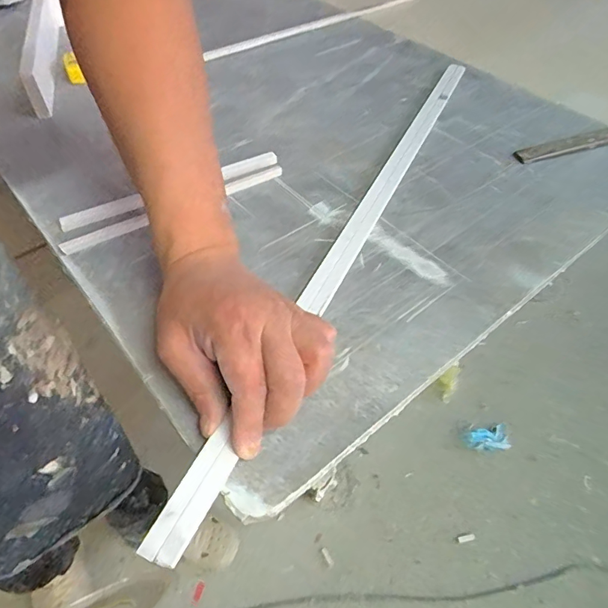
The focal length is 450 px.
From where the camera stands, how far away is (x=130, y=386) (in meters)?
1.11

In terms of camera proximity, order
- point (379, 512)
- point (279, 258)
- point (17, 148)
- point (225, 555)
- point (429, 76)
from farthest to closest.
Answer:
point (379, 512) → point (225, 555) → point (429, 76) → point (17, 148) → point (279, 258)

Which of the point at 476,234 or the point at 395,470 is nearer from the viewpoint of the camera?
the point at 476,234

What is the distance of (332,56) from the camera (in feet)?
2.16

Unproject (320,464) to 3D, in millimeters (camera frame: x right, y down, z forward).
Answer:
(10, 100, 282)

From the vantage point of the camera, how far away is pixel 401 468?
1065 mm

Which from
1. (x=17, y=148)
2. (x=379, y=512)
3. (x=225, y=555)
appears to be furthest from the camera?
(x=379, y=512)

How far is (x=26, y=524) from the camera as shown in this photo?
0.66m

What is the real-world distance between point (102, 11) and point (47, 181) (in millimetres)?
223

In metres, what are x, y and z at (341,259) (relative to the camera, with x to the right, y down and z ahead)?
(0.030, -0.036, 0.365)

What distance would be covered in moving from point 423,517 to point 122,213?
0.91 metres

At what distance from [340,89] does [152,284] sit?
1.302 feet

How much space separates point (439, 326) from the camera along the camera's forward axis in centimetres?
35.3

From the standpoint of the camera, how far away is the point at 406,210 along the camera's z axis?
44.1cm

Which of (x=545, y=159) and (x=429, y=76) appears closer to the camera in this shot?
(x=545, y=159)

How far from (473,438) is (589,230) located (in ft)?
2.56

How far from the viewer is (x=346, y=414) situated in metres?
0.30

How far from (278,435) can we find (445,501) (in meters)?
0.87

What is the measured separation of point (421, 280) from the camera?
38.4cm

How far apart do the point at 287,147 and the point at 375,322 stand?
0.24 metres

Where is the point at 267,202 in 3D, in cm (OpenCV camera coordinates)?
(-3.5, -9.8, 44.2)

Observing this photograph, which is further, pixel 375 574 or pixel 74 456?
pixel 375 574

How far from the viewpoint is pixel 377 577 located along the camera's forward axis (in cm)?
92.2
